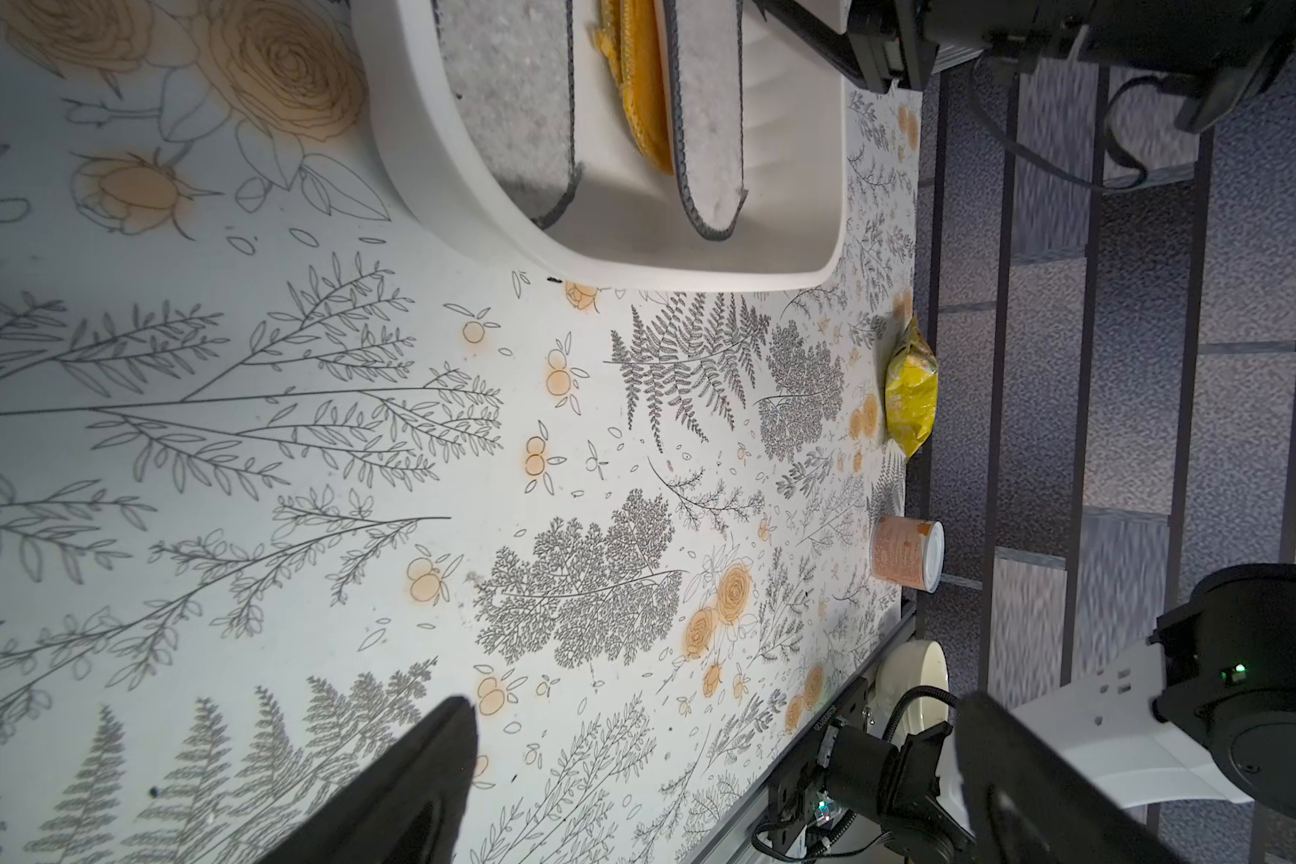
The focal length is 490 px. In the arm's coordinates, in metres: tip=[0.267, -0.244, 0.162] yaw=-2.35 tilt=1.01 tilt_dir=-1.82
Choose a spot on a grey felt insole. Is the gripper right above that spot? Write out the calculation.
Grey felt insole: pixel (505, 44)
Spot straight below the gripper: (396, 579)
Gap right in the picture ≈ 0.024 m
Gap up in the picture ≈ 0.175 m
Picture right, in the arm's axes = (cos(yaw), sin(yaw)) = (cos(-2.35), sin(-2.35)) = (-0.703, -0.711)
Picture up, in the arm's axes = (-sin(yaw), cos(yaw)) = (0.711, -0.703)
Move = gap right * picture right + gap up * picture up = 0.024 * (-0.703, -0.711) + 0.175 * (0.711, -0.703) = (0.108, -0.140) m
Target = tip + move = (0.267, -0.244) + (0.108, -0.140) = (0.375, -0.384) m
Distance to move = sqrt(0.108^2 + (-0.140)^2) = 0.177 m
Lined up (within 0.02 m)? 0.177 >= 0.02, so no
